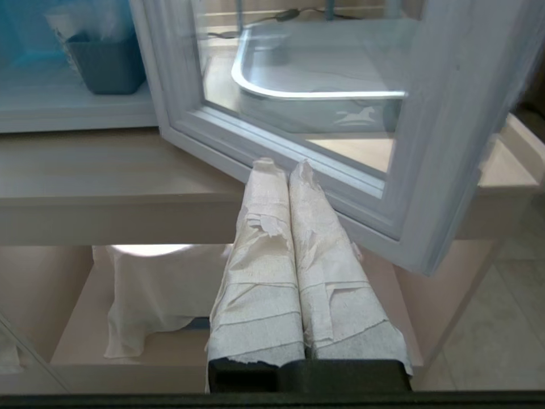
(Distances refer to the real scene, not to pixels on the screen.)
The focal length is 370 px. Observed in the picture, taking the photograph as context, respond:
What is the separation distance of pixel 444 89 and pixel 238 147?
0.23m

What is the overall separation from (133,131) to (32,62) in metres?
0.27

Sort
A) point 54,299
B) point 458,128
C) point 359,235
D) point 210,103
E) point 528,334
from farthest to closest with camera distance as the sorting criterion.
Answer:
1. point 528,334
2. point 54,299
3. point 210,103
4. point 359,235
5. point 458,128

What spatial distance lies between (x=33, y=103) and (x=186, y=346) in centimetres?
58.0

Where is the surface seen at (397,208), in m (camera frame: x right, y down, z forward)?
(0.103, 0.003, 0.309)

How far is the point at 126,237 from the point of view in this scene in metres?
0.50

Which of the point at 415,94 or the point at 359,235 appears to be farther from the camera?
the point at 359,235

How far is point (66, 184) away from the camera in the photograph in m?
0.46

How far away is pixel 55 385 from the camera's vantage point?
830 millimetres

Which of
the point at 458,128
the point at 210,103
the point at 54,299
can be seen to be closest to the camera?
the point at 458,128

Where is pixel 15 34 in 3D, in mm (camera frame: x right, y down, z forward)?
(-461, -303, 631)

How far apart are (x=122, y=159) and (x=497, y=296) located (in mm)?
1483

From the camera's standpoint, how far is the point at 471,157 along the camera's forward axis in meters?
0.25

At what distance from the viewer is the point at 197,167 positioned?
481 mm

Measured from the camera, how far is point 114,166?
19.15 inches

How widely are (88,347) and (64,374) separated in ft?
0.29

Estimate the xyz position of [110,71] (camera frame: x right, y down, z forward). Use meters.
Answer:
(-0.226, -0.185, 0.503)

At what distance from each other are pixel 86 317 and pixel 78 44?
2.165 ft

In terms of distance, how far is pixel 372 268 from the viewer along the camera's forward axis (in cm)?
97.5

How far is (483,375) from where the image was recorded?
124.3cm

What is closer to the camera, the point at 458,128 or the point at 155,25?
the point at 458,128

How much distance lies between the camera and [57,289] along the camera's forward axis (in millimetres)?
828

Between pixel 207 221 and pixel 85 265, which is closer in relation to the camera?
pixel 207 221
